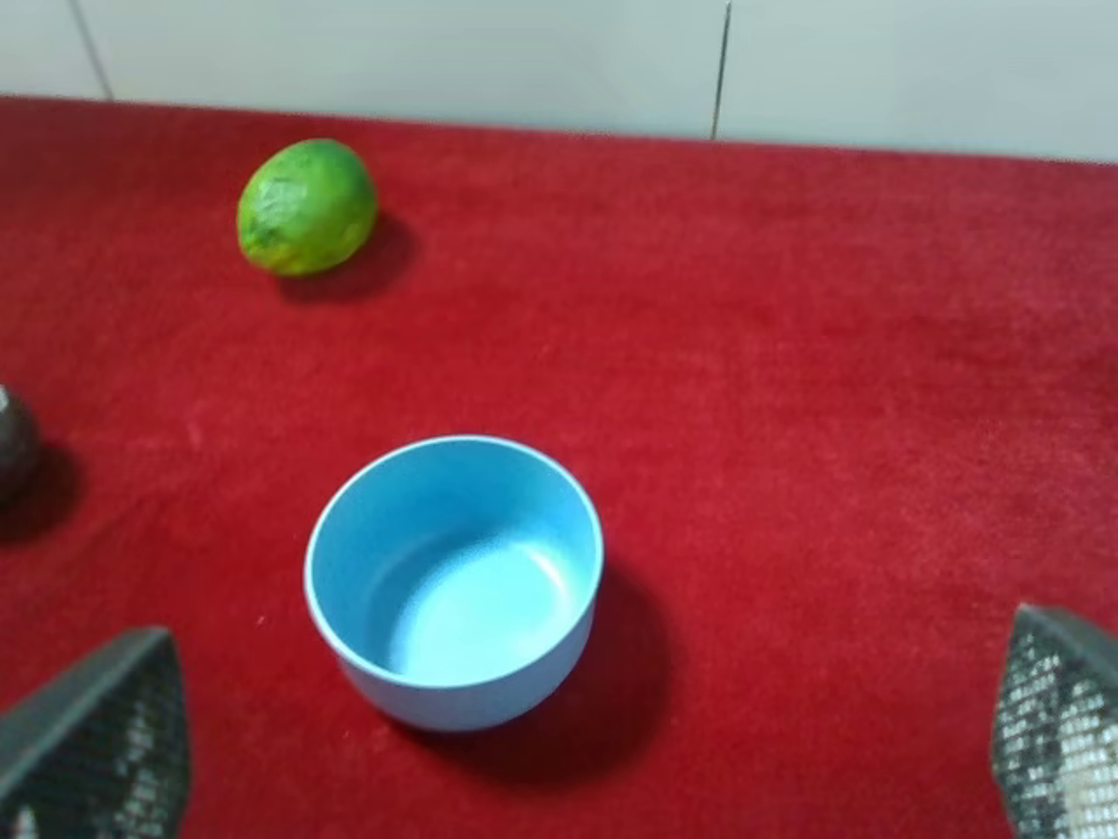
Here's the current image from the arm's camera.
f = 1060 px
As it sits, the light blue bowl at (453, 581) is 5.7 cm tall.
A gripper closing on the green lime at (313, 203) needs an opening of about 7.9 cm.
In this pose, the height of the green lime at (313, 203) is 5.8 cm.
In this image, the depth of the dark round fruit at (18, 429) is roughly 48.5 cm.
